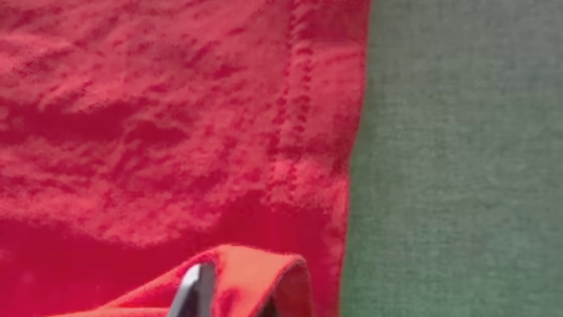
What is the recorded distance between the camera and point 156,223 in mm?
126

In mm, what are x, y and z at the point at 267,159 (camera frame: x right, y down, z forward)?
(-3, 1, 128)

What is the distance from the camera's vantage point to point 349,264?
120 mm

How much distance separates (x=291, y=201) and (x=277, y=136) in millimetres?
17

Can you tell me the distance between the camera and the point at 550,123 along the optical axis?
0.409 feet

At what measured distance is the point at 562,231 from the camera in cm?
11.9

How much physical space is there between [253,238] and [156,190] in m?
0.027

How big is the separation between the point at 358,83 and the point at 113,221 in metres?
0.068

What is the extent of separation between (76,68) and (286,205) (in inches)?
2.67

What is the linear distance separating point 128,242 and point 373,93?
68 mm

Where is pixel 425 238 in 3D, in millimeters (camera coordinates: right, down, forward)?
(31, 18, 120)

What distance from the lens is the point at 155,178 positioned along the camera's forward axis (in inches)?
5.09

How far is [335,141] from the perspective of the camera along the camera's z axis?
0.126 meters

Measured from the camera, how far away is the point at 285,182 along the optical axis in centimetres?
12.4

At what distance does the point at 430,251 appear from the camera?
0.119 meters

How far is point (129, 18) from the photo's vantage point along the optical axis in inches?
5.60

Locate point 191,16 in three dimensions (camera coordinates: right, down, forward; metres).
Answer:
(-0.024, -0.038, 0.142)

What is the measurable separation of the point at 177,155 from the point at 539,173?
82 mm
